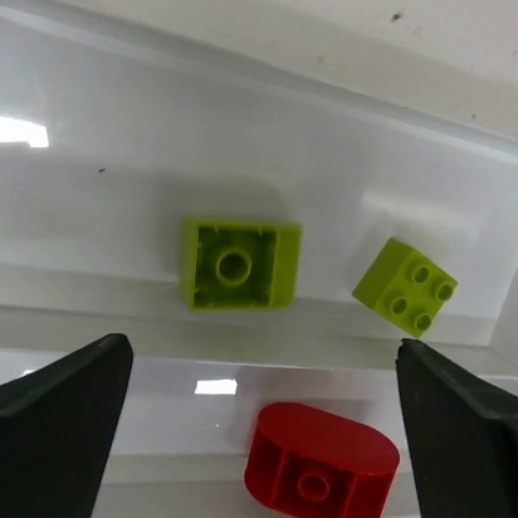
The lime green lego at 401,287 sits 8.6 cm from the gripper's fingertips.
